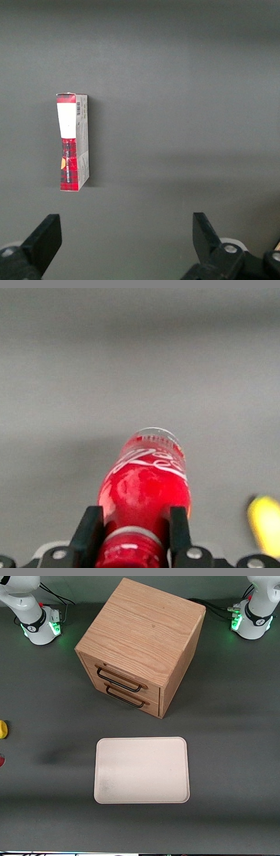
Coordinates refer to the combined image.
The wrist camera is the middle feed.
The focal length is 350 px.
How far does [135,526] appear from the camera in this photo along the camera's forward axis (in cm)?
13.2

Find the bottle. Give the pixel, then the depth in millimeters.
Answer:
(142, 492), 152 millimeters

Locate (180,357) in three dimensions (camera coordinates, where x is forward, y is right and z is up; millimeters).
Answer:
(491, 58, 99)

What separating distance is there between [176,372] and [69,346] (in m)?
0.155

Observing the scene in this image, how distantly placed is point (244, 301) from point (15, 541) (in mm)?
486

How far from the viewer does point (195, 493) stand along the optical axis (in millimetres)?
525

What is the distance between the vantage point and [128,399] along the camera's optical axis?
505 mm

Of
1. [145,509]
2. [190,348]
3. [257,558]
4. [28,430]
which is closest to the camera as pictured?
[257,558]

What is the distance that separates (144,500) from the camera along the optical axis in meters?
0.147

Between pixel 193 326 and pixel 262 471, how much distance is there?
233mm

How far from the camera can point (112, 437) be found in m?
0.516

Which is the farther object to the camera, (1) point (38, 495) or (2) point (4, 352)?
(1) point (38, 495)

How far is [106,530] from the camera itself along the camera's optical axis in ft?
0.459

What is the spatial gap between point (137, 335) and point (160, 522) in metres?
0.387

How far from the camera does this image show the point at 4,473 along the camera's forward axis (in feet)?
1.749

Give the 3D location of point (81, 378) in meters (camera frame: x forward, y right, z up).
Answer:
(0.503, -0.083, 0.072)

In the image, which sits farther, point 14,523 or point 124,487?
point 14,523

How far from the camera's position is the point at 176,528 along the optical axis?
0.129 metres
